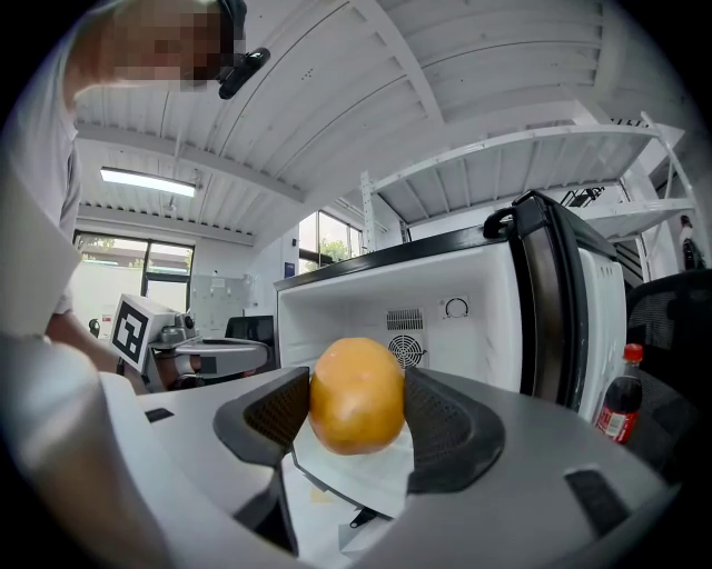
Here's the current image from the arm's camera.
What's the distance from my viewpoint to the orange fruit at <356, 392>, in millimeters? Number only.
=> 82
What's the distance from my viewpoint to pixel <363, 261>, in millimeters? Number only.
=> 213
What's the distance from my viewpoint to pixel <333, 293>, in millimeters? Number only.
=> 330
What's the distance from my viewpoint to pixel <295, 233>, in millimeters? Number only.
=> 3995
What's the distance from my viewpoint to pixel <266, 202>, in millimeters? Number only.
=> 2273
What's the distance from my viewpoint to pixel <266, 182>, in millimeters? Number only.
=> 1721
